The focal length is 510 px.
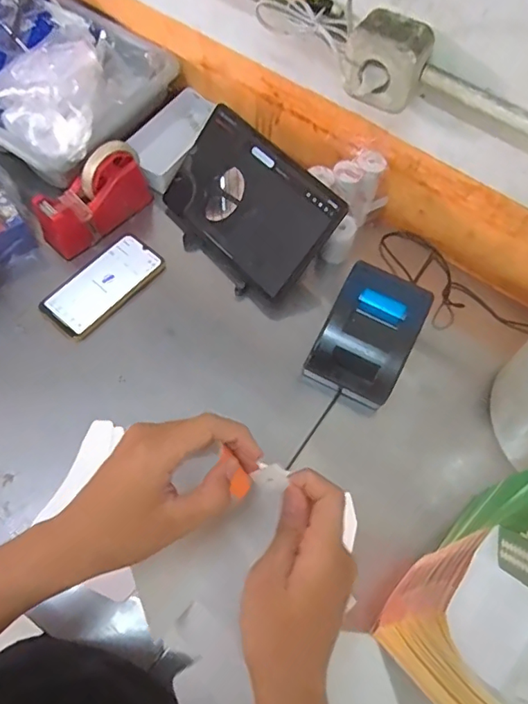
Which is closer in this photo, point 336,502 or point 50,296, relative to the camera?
point 336,502

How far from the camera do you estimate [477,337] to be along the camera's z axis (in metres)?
0.725

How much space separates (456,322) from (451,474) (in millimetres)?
228

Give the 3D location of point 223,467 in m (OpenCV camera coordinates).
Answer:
(-0.027, 0.077, 0.343)

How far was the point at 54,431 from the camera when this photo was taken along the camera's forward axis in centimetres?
63.4

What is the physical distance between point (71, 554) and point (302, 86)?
65.1 cm

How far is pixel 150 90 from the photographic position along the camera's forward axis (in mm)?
760

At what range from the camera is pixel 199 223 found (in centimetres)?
76.0

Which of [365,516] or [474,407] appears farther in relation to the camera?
[365,516]

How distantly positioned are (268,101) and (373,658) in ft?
2.272

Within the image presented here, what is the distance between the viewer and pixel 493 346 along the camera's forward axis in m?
0.713

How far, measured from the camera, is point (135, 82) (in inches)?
29.30

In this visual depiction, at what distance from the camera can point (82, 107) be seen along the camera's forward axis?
0.691 m

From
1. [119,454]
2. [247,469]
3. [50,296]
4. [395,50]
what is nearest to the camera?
[119,454]

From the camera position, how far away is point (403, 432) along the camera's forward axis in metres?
0.820

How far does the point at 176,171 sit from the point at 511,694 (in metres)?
0.735

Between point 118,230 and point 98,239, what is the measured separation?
0.122 ft

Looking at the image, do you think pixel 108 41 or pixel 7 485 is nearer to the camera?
pixel 7 485

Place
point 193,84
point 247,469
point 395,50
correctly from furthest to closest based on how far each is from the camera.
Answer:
point 193,84, point 395,50, point 247,469

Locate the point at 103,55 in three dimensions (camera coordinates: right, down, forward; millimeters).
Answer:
(-231, -426, 739)

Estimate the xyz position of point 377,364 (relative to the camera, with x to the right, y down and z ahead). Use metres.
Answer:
(0.139, 0.015, 0.630)

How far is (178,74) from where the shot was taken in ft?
2.576

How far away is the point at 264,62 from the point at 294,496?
1.982 feet
